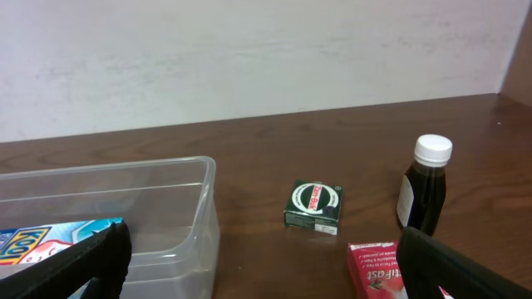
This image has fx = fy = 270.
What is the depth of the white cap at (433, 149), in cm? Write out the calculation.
True size: about 3.1 cm
Endpoints: (433, 134), (433, 166)
Size in the image = 166 - 134 = 32 px
Depth = focal length * true size / size in the image = 270 * 3.1 / 32 = 26.2 cm
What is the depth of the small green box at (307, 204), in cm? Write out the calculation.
True size: about 6.0 cm
Endpoints: (289, 201), (339, 210)
Size in the image = sqrt((339 - 289)^2 + (210 - 201)^2) = 51 px
Depth = focal length * true size / size in the image = 270 * 6.0 / 51 = 31.8 cm
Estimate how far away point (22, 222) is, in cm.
32.3
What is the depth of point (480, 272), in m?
0.064
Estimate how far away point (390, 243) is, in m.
0.248
